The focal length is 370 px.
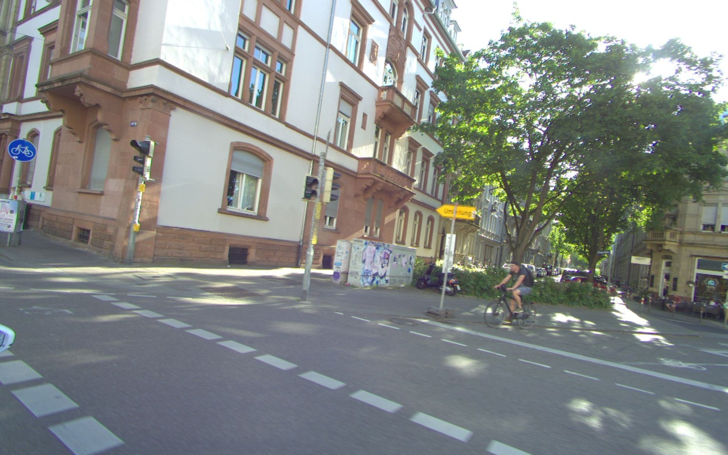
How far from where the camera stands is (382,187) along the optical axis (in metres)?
20.8

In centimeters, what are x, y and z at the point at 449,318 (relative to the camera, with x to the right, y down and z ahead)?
(228, 212, 1016)

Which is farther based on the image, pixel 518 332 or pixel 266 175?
pixel 266 175

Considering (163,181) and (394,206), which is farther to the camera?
(394,206)

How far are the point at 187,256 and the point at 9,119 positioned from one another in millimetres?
13148

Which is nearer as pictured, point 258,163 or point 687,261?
point 258,163

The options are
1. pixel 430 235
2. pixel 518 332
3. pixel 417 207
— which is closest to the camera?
pixel 518 332

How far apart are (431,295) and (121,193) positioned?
10.7 metres

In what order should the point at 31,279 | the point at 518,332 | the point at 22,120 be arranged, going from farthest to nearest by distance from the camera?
the point at 22,120 > the point at 518,332 > the point at 31,279

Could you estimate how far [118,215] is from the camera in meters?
10.6

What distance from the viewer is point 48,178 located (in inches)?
605

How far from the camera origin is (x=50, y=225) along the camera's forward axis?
44.1 feet

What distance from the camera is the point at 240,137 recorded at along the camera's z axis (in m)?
13.4

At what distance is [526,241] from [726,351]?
34.2ft

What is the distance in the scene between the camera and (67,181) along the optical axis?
13188mm

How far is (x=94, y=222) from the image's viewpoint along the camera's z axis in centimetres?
1177

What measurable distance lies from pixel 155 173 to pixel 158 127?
1.27 meters

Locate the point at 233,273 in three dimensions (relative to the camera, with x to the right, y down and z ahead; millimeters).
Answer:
(-4174, 1086, 11821)

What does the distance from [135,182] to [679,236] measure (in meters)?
34.6

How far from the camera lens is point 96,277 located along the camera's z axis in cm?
828

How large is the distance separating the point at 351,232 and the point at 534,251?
6519cm

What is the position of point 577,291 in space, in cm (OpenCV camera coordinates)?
(1012, 247, 1788)

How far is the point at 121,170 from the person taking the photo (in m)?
11.3
